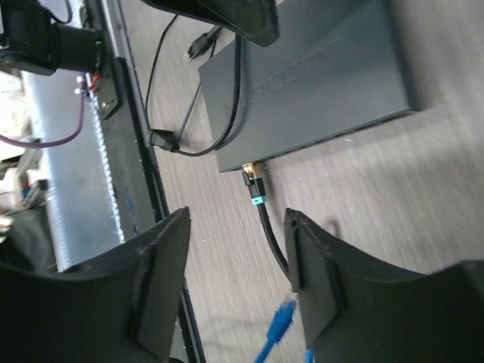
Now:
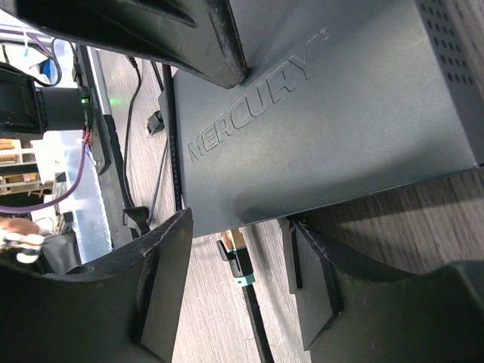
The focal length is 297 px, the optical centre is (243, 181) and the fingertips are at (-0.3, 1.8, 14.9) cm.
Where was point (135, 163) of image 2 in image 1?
[161, 93]
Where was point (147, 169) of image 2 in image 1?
[178, 93]
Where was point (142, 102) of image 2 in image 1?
[178, 32]
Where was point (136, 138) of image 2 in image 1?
[165, 67]
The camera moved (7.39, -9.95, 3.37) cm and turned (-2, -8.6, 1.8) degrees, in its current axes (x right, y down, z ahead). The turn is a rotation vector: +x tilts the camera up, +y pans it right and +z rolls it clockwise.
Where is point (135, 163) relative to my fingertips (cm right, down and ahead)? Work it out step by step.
Same point in image 1: (161, 93)
Lens distortion: small
With the camera's turn undone = (161, 93) rotated by (2, 8.6, -1.8) degrees = (204, 86)
Shift in y = 86 - 163 = -77 px
Pixels from centre = 86 - 181 = -95 px
Depth = (focal length * move down - pixels from centre * move ahead) / shift = (297 * (-9.95) - (-95) * 3.37) / (-77) = (-2955.15 - (-320.15)) / (-77) = -2635 / (-77) = 34.2 cm
Right of the camera = (x - centre x) * depth / focal length = (135 - 243) * 34.2 / 297 = -12.4 cm
Down from the camera = (y - centre y) * depth / focal length = (163 - 181) * 34.2 / 297 = -2.1 cm
Offset = (right, down, depth) - fingertips = (-12.4, -2.1, 34.2) - (-0.3, 1.8, 14.9) = (-12.1, -3.9, 19.3) cm
Between the fingers? no
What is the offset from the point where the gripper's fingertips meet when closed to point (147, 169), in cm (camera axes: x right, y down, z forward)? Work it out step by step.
Same point in image 1: (178, 93)
Lens distortion: small
With the camera's turn undone = (178, 93) rotated by (2, 8.6, -1.8) degrees = (220, 85)
Shift in y = 85 - 169 = -84 px
Pixels from centre = 85 - 181 = -96 px
Depth = (focal length * move down - pixels from centre * move ahead) / shift = (297 * (-9.95) - (-96) * 3.37) / (-84) = (-2955.15 - (-323.52)) / (-84) = -2631.63 / (-84) = 31.3 cm
Right of the camera = (x - centre x) * depth / focal length = (147 - 243) * 31.3 / 297 = -10.1 cm
Down from the camera = (y - centre y) * depth / focal length = (169 - 181) * 31.3 / 297 = -1.3 cm
Offset = (right, down, depth) - fingertips = (-10.1, -1.3, 31.3) - (-0.3, 1.8, 14.9) = (-9.8, -3.1, 16.4) cm
Between the fingers? no
